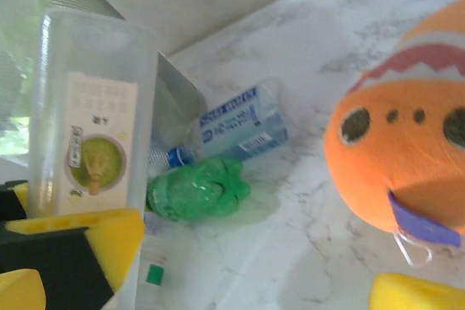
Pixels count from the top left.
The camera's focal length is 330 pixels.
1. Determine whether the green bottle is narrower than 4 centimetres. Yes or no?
no
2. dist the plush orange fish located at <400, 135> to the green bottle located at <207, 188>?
Roughly 17.8 centimetres.
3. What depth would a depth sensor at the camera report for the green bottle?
It's 31.6 centimetres away.
